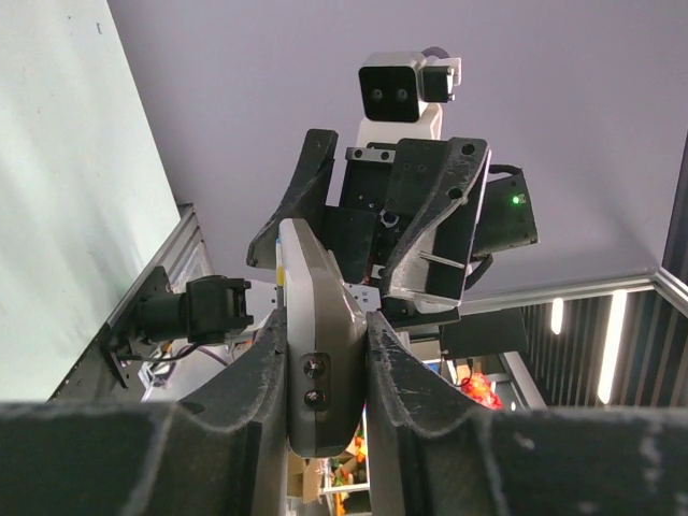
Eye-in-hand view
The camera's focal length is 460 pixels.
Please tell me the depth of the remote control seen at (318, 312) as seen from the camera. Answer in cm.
Its depth is about 10.9 centimeters.
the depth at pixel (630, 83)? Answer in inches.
31.4 inches.
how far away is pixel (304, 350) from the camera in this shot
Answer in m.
I'd estimate 0.109 meters.
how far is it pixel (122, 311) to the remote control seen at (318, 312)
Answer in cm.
It's about 55.6 centimeters.
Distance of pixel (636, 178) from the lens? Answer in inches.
34.8 inches from the camera.
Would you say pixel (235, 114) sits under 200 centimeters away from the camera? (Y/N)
Y
